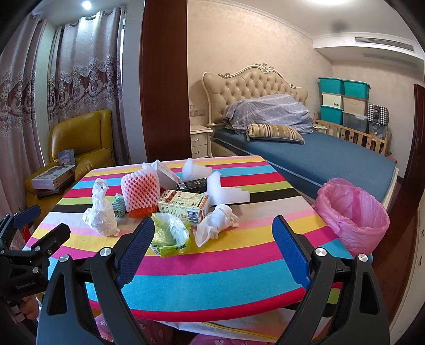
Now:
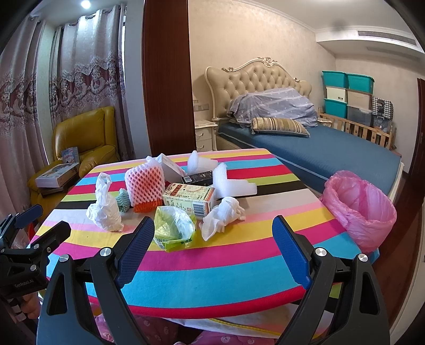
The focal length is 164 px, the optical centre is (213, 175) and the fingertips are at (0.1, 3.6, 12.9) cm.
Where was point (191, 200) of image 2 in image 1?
[185, 207]
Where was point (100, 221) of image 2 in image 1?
[96, 226]
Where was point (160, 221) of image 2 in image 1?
[156, 227]
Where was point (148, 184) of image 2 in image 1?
[144, 190]
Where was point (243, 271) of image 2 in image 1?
[237, 276]
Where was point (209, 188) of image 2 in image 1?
[203, 196]
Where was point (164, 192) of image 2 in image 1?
[159, 199]
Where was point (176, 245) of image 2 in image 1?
[171, 250]
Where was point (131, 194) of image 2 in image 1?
[127, 200]
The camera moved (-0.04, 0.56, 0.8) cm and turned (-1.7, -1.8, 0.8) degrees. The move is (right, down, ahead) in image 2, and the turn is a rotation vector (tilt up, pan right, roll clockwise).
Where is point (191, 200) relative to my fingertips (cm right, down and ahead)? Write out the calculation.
Match in image 1: (185, 207)
Lens distortion: small
Without the rotation = (185, 207) rotated by (1.7, 1.8, -0.8) degrees = (191, 202)
Disparity in y = 202 - 200 = 2 px, too small to triangulate
Estimated depth: about 30.2 cm
Right of the camera = (x - centre x) * depth / focal length = (191 - 213) * 30.2 / 164 = -4.1 cm
Down from the camera = (y - centre y) * depth / focal length = (200 - 175) * 30.2 / 164 = 4.6 cm
Offset = (right, down, depth) - fingertips = (-4.1, 4.6, 30.2) - (0.1, 3.6, 12.9) = (-4.2, 1.0, 17.3) cm
Between the fingers? no
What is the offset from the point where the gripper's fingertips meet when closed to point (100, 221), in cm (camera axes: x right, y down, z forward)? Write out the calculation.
Match in image 1: (96, 226)
Lens distortion: too large to triangulate
Estimated depth: about 25.6 cm
Right of the camera: about -22.1 cm
Down from the camera: about 9.0 cm
Offset = (right, down, depth) - fingertips = (-22.1, 9.0, 25.6) - (0.1, 3.6, 12.9) = (-22.2, 5.4, 12.7) cm
Between the fingers? no
